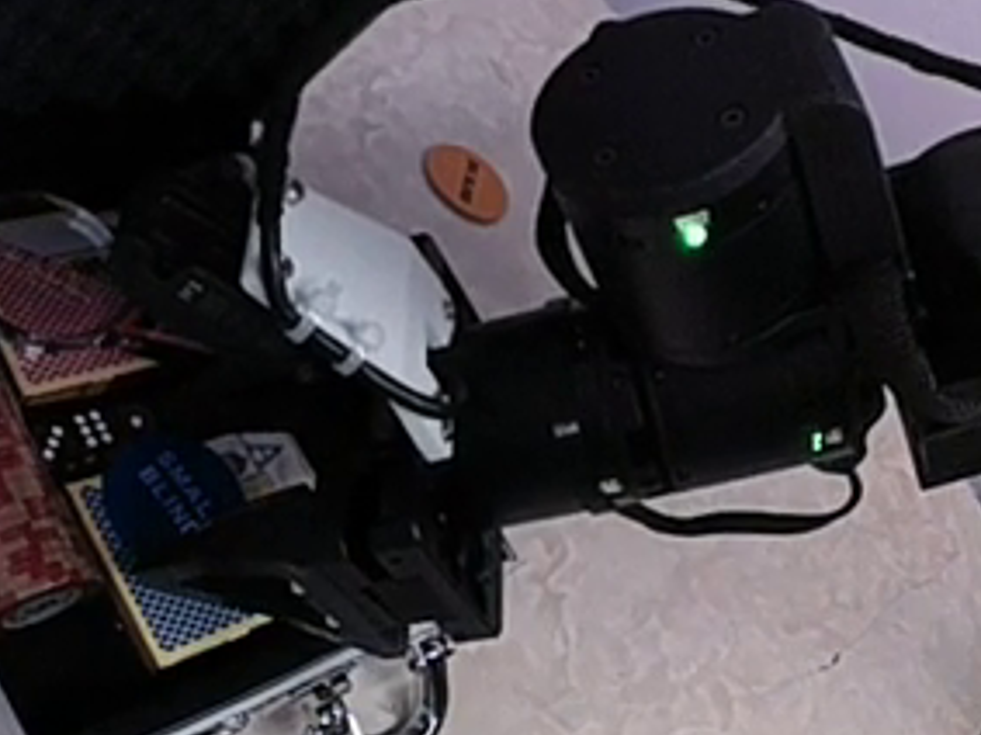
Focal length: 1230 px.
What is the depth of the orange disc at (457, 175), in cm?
62.1
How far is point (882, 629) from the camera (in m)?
0.569
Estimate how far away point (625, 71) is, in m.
0.252
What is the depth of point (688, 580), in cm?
52.0
